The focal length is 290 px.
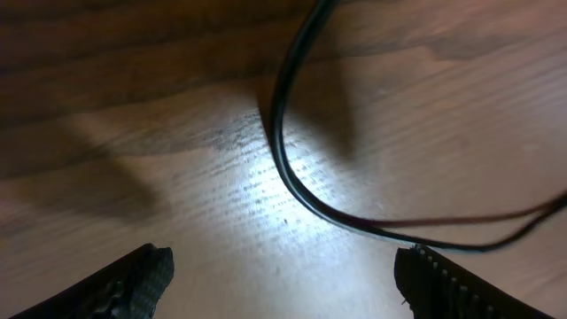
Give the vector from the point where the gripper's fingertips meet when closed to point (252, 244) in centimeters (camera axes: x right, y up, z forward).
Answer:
(-1.3, -0.1, 2.4)

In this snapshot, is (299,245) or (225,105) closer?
(225,105)

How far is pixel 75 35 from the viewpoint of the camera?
0.236 ft

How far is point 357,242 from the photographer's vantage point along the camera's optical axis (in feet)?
0.444

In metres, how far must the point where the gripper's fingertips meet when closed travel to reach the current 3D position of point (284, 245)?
0.030

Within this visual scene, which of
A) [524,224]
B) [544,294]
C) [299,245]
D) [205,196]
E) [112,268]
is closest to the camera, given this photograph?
[112,268]

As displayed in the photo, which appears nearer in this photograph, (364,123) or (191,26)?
(191,26)

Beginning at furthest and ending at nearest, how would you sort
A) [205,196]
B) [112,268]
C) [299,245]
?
1. [299,245]
2. [205,196]
3. [112,268]

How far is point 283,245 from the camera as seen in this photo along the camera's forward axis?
0.124 m

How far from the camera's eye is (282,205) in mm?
114

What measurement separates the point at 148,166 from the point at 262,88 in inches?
1.76

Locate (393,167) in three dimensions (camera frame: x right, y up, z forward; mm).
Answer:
(44, -3, 117)

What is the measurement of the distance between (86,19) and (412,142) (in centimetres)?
11.2

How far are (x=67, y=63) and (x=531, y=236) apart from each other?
23.5 centimetres

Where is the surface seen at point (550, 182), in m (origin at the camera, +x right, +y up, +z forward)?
(0.137, -0.011, 0.147)

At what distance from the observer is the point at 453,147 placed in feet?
0.394

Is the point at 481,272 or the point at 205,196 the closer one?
the point at 205,196

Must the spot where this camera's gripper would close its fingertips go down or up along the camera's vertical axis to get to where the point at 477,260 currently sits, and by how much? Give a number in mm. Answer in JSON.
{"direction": "down", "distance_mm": 25}

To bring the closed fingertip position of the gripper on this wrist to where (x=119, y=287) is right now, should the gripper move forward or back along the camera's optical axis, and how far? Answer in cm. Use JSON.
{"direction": "back", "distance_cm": 2.5}

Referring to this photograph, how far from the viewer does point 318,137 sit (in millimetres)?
103

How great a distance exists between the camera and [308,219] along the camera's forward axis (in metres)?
0.121

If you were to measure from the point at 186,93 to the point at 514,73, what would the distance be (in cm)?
12.0

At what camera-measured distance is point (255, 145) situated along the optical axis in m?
0.098

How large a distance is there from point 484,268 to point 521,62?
127mm

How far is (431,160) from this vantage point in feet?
0.396

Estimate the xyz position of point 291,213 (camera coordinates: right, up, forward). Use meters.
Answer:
(0.003, -0.022, 0.117)
